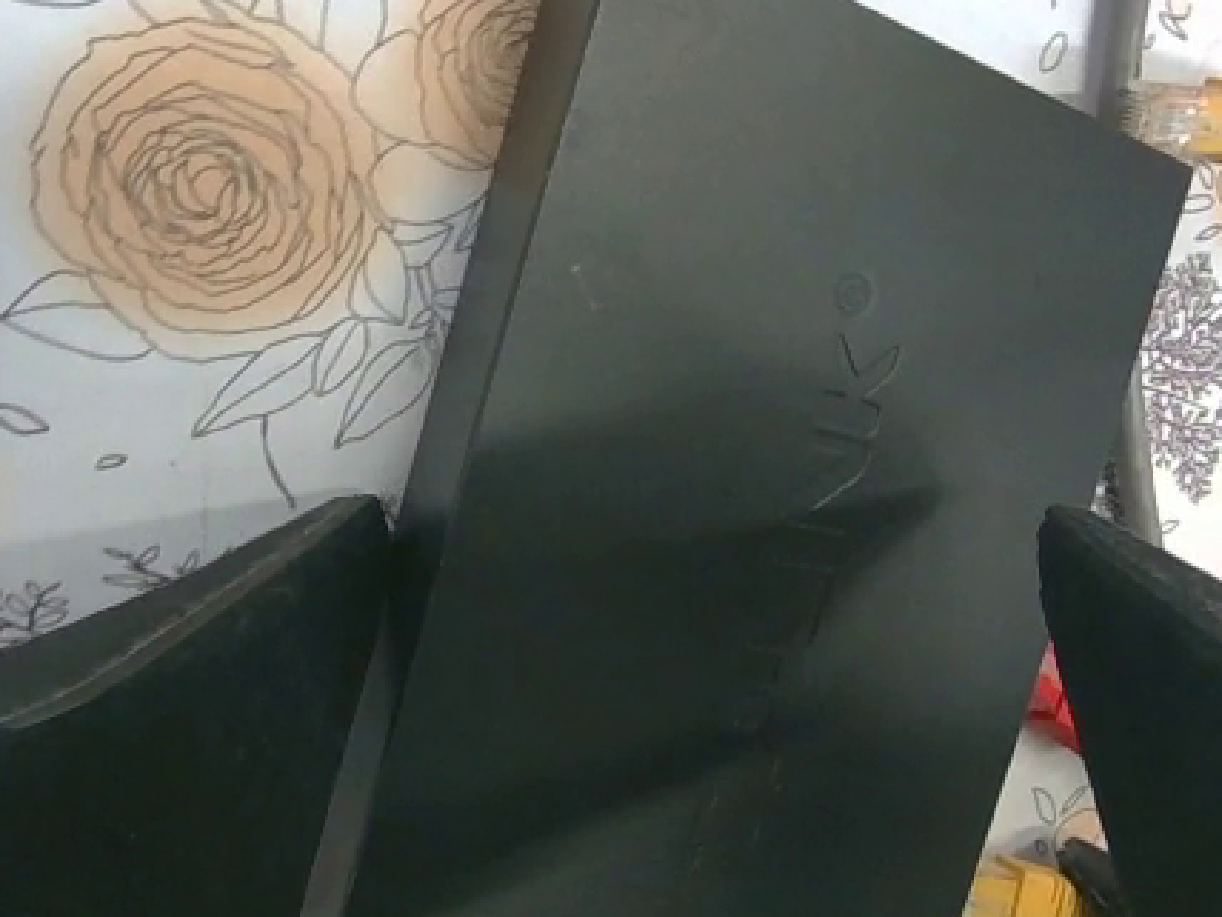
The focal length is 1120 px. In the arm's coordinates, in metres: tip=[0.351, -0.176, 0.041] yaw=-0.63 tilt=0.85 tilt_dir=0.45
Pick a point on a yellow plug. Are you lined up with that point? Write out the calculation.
Yellow plug: pixel (1023, 904)
Spot straight below the gripper: (709, 528)
Offset right in the picture ≈ 0.067 m
Offset up in the picture ≈ -0.080 m
Picture right, in the arm's axes = (cos(yaw), sin(yaw)) = (cos(-0.63), sin(-0.63)) = (0.808, -0.589)
Picture up, in the arm's axes = (-sin(yaw), cos(yaw)) = (0.589, 0.808)
Move = offset right * picture right + offset up * picture up = 0.067 * (0.808, -0.589) + (-0.080) * (0.589, 0.808) = (0.007, -0.104) m
Goal = tip + move = (0.351, -0.176) + (0.007, -0.104) = (0.358, -0.280) m
Distance to move = sqrt(0.007^2 + (-0.104)^2) = 0.104 m
Lined up (within 0.02 m)? 0.104 >= 0.02, so no
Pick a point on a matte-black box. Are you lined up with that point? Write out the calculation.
Matte-black box: pixel (809, 289)
Spot straight below the gripper: (709, 528)
Offset right in the picture ≈ 0.013 m
Offset up in the picture ≈ 0.031 m
Picture right, in the arm's axes = (cos(yaw), sin(yaw)) = (cos(-0.63), sin(-0.63)) = (0.808, -0.589)
Picture up, in the arm's axes = (-sin(yaw), cos(yaw)) = (0.589, 0.808)
Move = offset right * picture right + offset up * picture up = 0.013 * (0.808, -0.589) + 0.031 * (0.589, 0.808) = (0.029, 0.017) m
Goal = tip + move = (0.351, -0.176) + (0.029, 0.017) = (0.380, -0.159) m
Distance to move = sqrt(0.029^2 + 0.017^2) = 0.034 m
Lined up (within 0.02 m)? 0.034 >= 0.02, so no
